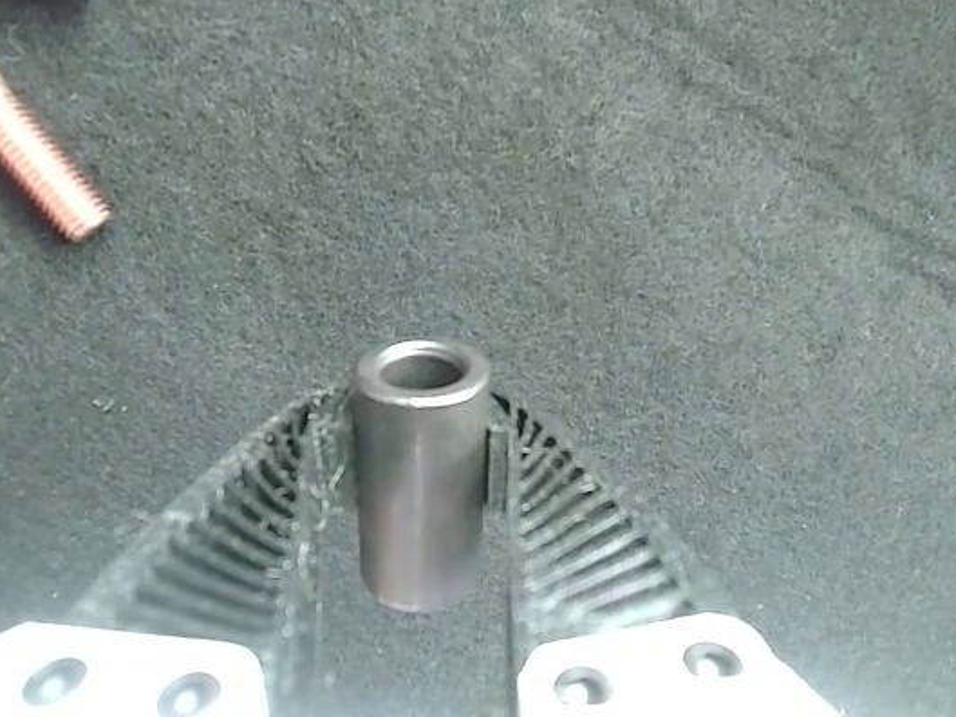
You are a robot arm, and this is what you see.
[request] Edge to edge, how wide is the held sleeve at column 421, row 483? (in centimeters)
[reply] 2 centimeters
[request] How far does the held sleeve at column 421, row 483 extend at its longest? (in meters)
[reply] 0.04 meters
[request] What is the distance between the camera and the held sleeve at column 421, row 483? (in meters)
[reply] 0.12 meters
